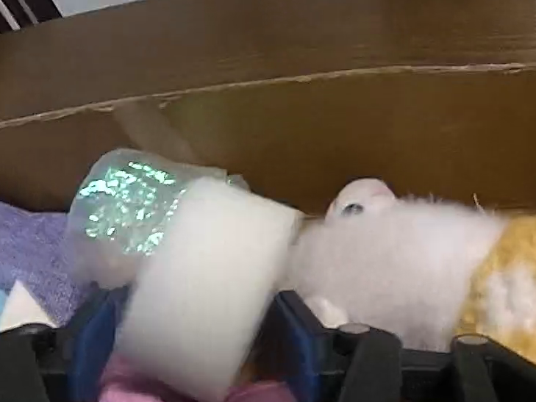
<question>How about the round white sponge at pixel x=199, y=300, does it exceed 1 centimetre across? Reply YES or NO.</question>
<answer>YES</answer>
